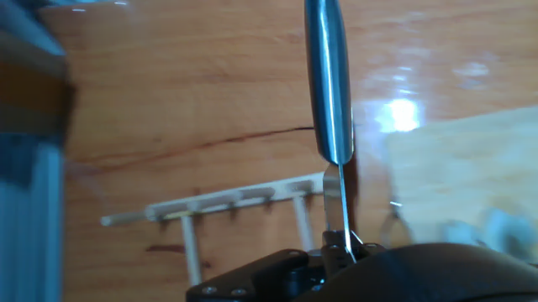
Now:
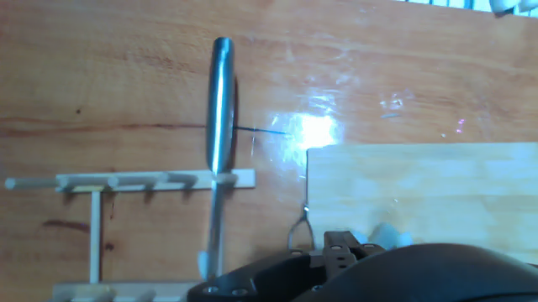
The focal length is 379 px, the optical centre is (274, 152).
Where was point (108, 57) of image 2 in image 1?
[172, 85]
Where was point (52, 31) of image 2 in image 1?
[121, 71]
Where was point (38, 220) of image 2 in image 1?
[141, 246]
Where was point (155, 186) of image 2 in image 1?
[236, 204]
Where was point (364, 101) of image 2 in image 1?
[439, 74]
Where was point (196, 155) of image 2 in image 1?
[270, 164]
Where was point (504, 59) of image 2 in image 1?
out of view
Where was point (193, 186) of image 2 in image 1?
[272, 198]
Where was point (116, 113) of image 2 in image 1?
[189, 136]
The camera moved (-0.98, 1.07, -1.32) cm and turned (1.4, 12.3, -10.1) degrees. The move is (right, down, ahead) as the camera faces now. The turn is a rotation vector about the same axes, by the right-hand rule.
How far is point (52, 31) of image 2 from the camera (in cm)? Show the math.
Match in image 1: (121, 71)
Lens distortion: small
With the camera's turn undone = (121, 71) rotated by (-1.4, -12.3, 10.1) degrees = (36, 36)
Disparity in x = 36 - 52 = -16 px
Pixels from centre = 36 - 274 = -238 px
Depth = (focal length × move right - pixels from centre × move ahead) / disparity = (379 × (-0.98) - (-238) × (-1.32)) / (-16) = (-371.42 - 314.16) / (-16) = -685.58 / (-16) = 42.8 cm
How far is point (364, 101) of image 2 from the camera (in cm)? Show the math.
Match in image 1: (439, 74)
Lens distortion: small
With the camera's turn undone = (439, 74) rotated by (-1.4, -12.3, 10.1) degrees = (358, 110)
Disparity in y = 110 - 101 = 9 px, too small to triangulate
Depth ≈ 42.0 cm
